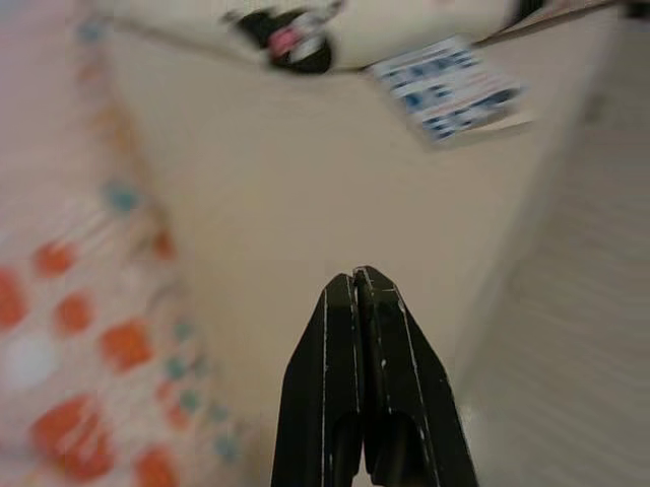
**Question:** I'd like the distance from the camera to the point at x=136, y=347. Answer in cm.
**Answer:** 27.4 cm

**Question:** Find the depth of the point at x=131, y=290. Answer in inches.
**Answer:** 11.4 in

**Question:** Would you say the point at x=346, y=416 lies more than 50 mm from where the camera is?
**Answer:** yes

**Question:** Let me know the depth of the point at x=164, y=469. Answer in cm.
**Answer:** 25.0 cm

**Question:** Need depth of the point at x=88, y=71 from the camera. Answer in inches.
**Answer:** 15.6 in

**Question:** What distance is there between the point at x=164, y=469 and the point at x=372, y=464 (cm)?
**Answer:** 22.7 cm

